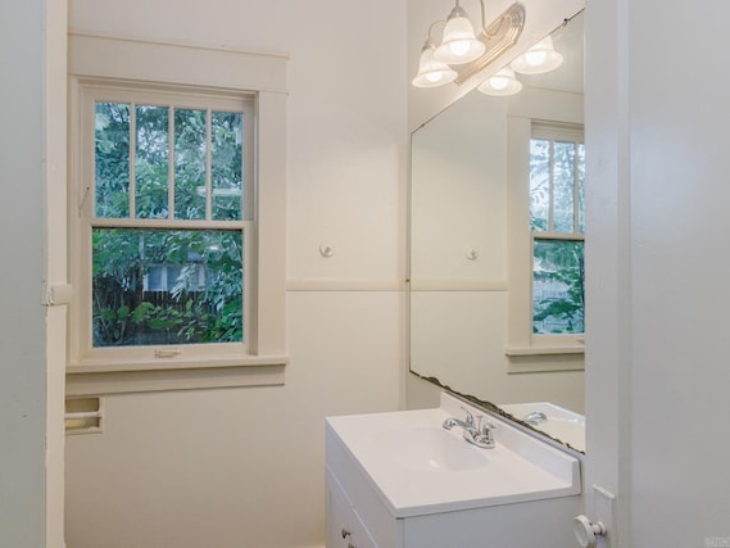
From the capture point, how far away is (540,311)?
134cm

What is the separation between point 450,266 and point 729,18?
3.74 ft

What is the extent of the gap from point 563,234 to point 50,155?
1250mm

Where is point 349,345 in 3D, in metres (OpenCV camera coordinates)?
(-0.07, 0.32, 2.08)

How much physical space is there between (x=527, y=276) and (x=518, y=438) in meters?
0.46

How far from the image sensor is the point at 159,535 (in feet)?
6.09

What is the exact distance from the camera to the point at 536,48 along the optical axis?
4.26ft

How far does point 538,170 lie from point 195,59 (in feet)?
4.65

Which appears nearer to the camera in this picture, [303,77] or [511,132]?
[511,132]

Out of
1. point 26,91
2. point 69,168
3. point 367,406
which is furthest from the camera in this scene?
point 367,406

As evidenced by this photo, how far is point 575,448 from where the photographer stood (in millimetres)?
1121

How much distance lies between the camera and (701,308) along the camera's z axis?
790 mm

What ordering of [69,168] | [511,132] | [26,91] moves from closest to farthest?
[26,91] < [511,132] < [69,168]

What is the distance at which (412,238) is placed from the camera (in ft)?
6.80

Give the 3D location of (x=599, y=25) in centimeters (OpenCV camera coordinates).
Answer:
(50, -53, 101)

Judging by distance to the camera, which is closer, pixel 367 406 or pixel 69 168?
pixel 69 168

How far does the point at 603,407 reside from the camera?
3.24ft

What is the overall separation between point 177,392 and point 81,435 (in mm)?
384

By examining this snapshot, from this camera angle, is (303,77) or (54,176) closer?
(54,176)

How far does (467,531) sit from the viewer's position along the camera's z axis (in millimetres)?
1040

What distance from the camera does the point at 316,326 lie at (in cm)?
204

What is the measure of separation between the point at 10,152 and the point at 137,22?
1.13m

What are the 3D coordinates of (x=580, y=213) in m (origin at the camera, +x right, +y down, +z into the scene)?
(0.51, -0.14, 1.13)
